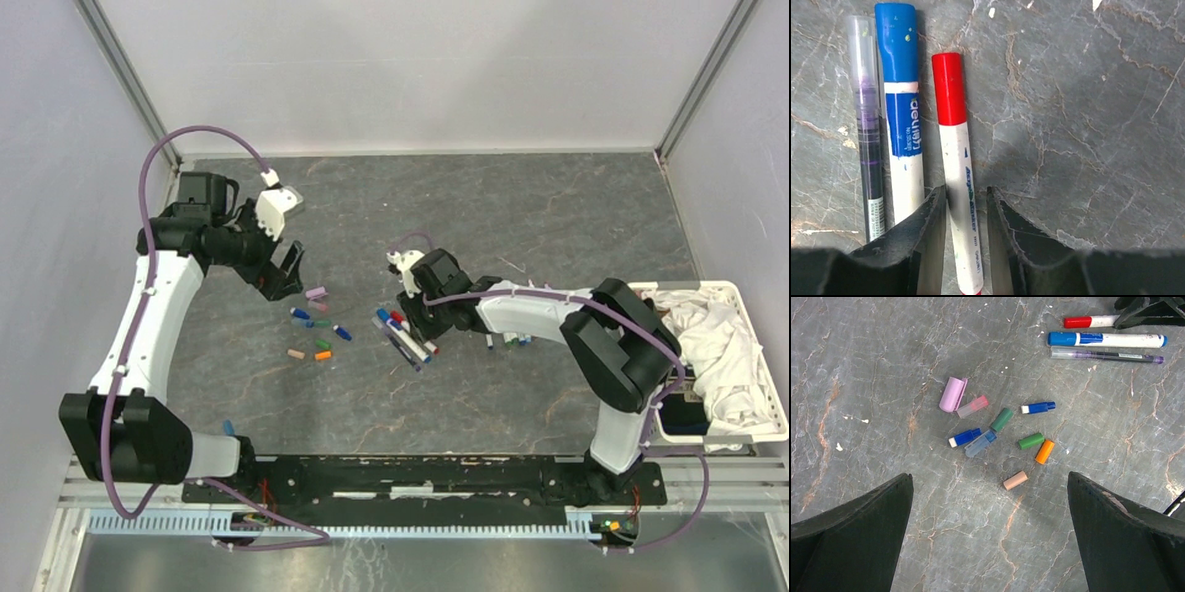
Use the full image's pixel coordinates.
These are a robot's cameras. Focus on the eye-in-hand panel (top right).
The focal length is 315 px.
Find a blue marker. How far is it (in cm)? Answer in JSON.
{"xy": [903, 127], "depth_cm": 13.6}
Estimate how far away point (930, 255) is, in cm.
8.3
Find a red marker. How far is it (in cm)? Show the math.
Location: (956, 149)
Endpoints: (945, 179), (973, 176)
Size in the image = sqrt((973 - 945)**2 + (179 - 176)**2) = 28 px
Real size ~ 1.3 cm
Depth = focal length * real size / size in the image = 315 * 1.3 / 28 = 14.6 cm
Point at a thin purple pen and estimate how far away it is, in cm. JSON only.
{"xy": [868, 142], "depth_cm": 14.6}
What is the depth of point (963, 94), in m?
0.137
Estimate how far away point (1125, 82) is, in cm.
13.1
